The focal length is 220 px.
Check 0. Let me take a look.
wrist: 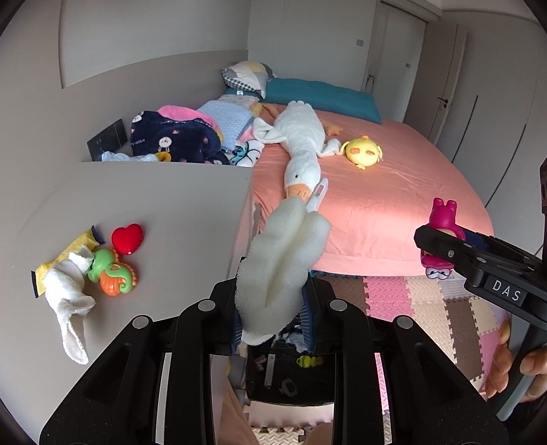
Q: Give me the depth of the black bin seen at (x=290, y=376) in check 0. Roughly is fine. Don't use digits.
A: seventy centimetres
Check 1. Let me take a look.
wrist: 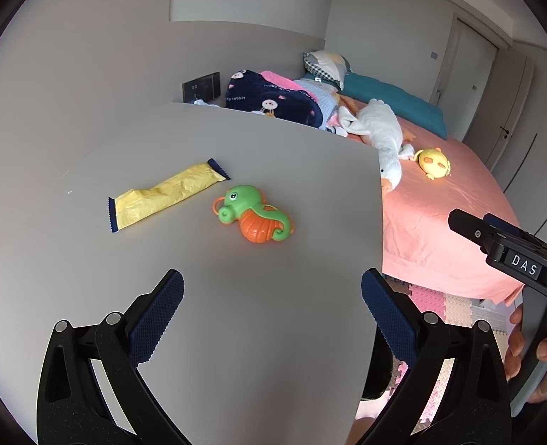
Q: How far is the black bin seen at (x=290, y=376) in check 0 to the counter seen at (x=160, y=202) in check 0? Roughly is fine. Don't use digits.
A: seventy-nine centimetres
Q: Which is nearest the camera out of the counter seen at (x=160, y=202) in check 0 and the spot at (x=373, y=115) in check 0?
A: the counter seen at (x=160, y=202) in check 0
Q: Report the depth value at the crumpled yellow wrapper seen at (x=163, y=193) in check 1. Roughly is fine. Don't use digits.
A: twenty-one centimetres
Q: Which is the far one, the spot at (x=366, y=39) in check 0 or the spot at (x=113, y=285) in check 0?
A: the spot at (x=366, y=39) in check 0
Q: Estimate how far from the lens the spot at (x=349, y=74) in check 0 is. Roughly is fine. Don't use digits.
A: two hundred twenty-seven centimetres
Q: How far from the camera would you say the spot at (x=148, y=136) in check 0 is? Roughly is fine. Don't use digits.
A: fifty-four centimetres
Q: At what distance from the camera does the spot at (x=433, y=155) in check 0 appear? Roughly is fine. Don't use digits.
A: one hundred thirty-four centimetres
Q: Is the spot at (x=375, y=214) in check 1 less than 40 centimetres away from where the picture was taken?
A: yes
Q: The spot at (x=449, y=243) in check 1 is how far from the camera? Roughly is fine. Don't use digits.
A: seventy-three centimetres
